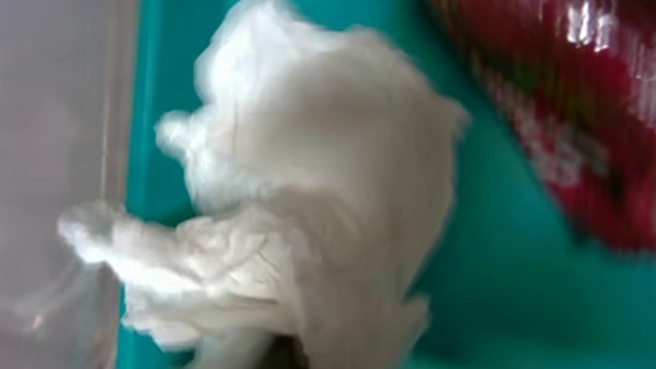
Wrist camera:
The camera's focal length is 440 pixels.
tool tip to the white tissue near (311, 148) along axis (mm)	11
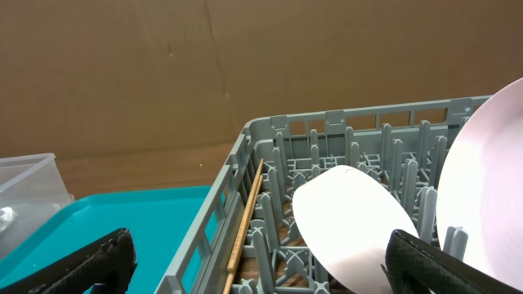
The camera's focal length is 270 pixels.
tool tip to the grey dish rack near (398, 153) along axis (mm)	248
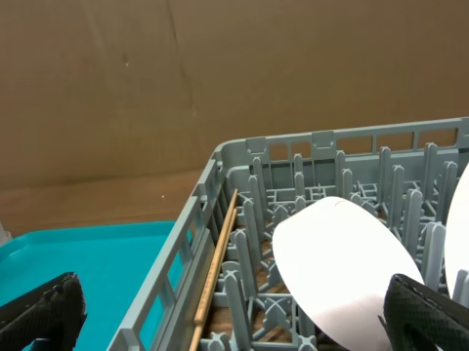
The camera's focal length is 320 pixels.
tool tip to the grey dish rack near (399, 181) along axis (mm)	249
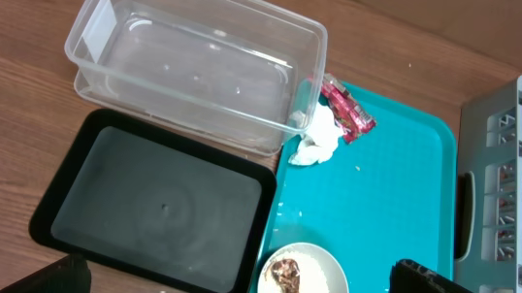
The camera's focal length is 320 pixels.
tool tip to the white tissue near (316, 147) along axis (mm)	364
